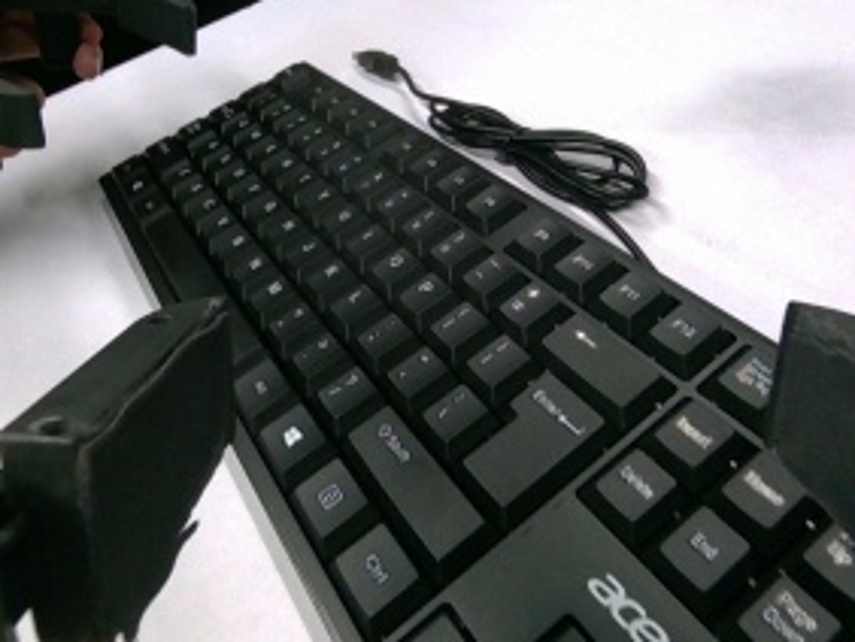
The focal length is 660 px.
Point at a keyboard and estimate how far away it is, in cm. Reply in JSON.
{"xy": [519, 483], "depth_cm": 15.6}
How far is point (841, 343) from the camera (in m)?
0.077
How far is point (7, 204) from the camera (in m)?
0.375
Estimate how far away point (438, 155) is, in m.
0.261
